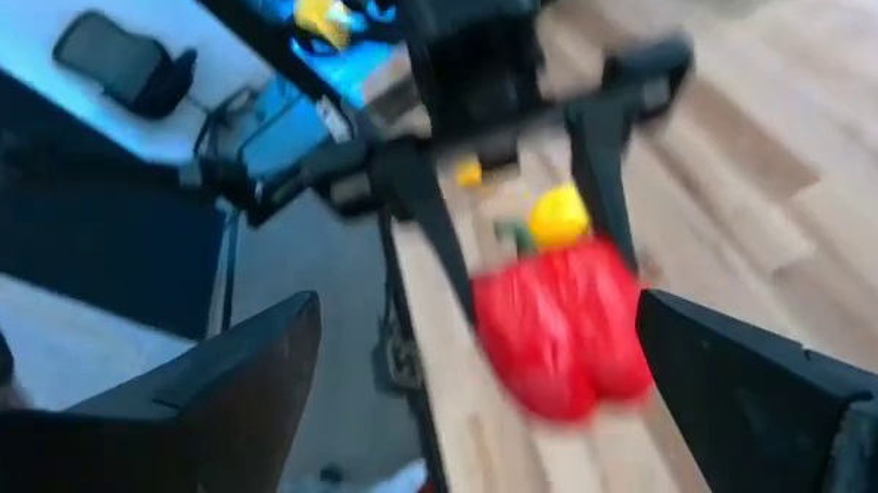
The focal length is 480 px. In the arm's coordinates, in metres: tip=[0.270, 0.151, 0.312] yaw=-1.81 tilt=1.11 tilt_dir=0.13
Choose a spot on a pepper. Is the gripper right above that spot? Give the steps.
Pepper: pixel (562, 324)
Where the gripper would land: (635, 415)
Error right in the picture ~ -0.011 m
Error up in the picture ~ 0.027 m
Picture right, in the arm's axes = (cos(yaw), sin(yaw)) = (cos(-1.81), sin(-1.81)) = (-0.237, -0.972)
Picture up, in the arm's axes = (-sin(yaw), cos(yaw)) = (0.972, -0.237)
Move = error right * picture right + error up * picture up = -0.011 * (-0.237, -0.972) + 0.027 * (0.972, -0.237) = (0.029, 0.004) m
Goal = tip + move = (0.270, 0.151) + (0.029, 0.004) = (0.299, 0.155) m
Distance to move = sqrt(0.029**2 + 0.004**2) = 0.029 m
Lined up (within 0.02 m)? 0.029 >= 0.02, so no
